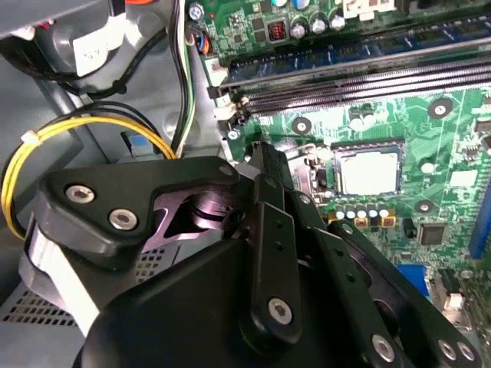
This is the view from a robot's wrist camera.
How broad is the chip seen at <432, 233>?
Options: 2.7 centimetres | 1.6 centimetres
1.6 centimetres

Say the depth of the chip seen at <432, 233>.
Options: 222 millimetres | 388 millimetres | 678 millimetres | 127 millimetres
222 millimetres

